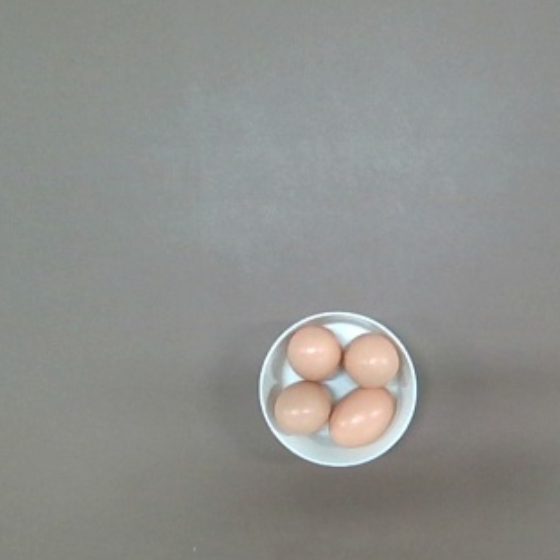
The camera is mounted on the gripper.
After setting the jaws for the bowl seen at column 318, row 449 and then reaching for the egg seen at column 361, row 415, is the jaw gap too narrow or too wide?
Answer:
too wide
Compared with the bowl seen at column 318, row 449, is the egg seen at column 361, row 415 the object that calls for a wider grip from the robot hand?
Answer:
no
